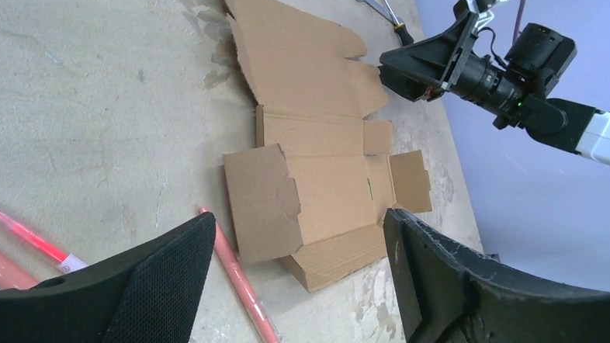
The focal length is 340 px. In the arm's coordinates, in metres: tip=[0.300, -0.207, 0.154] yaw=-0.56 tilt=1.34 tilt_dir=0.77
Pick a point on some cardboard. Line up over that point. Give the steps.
Cardboard: at (316, 184)
Going straight down, the gripper lands at: (167, 246)
Error right in the picture ~ 0.151 m
Error up in the picture ~ 0.084 m
Picture right, in the arm's axes = (cos(yaw), sin(yaw)) = (cos(-0.56), sin(-0.56)) = (0.847, -0.531)
Picture up, in the arm's axes = (-sin(yaw), cos(yaw)) = (0.531, 0.847)
Move = error right * picture right + error up * picture up = 0.151 * (0.847, -0.531) + 0.084 * (0.531, 0.847) = (0.173, -0.009) m
Target = tip + move = (0.300, -0.207) + (0.173, -0.009) = (0.473, -0.216) m
Distance to move = sqrt(0.173**2 + (-0.009)**2) = 0.173 m
Lined up to begin with (within 0.02 m)? 0.173 >= 0.02, so no
